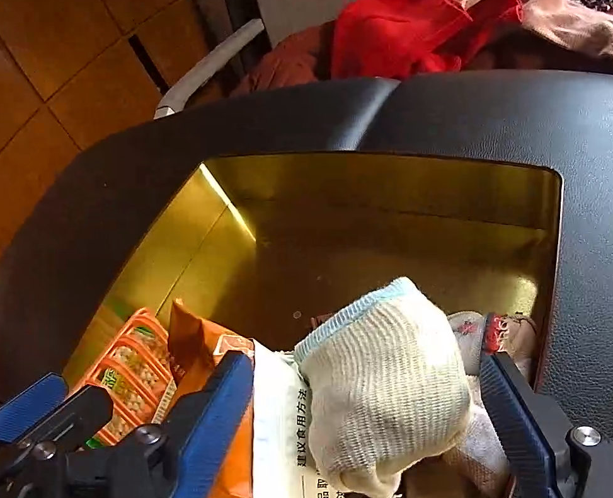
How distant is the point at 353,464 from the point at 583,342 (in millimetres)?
140

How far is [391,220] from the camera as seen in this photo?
0.846 feet

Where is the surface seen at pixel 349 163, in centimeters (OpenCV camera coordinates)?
(2.7, -5.5, 24.4)

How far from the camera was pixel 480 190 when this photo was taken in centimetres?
20.4

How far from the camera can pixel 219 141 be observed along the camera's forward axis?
18.87 inches

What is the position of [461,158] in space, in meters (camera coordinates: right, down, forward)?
(0.084, -0.050, 0.196)

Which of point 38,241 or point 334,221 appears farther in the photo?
point 38,241

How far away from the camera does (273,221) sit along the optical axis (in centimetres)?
31.7

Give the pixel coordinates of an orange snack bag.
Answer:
(222, 473)

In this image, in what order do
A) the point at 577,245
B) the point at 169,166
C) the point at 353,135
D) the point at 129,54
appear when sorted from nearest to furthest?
the point at 577,245 < the point at 353,135 < the point at 169,166 < the point at 129,54

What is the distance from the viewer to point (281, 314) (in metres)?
0.257

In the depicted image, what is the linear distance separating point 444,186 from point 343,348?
0.129 metres

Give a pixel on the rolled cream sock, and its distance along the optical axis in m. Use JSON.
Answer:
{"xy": [386, 391], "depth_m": 0.112}

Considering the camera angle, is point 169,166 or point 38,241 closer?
point 169,166

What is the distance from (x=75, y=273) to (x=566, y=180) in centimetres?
54.7

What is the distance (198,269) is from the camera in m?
0.317

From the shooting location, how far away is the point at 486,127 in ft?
0.953

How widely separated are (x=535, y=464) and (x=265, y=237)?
268 millimetres

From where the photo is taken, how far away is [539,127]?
0.265 metres
